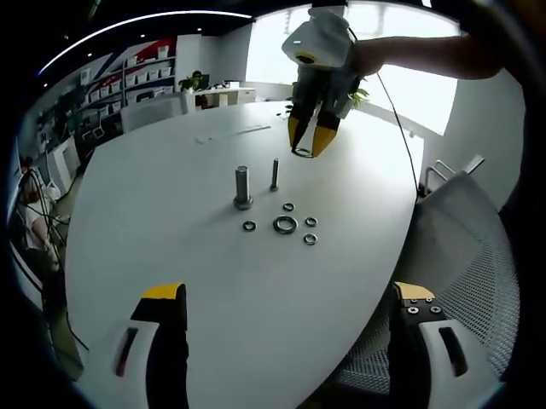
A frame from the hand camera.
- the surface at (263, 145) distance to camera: 51.1 centimetres
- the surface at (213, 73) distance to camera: 348.4 centimetres
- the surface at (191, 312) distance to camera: 15.3 centimetres
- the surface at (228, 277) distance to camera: 19.4 centimetres
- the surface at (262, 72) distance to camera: 289.0 centimetres
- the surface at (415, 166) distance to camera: 59.4 centimetres
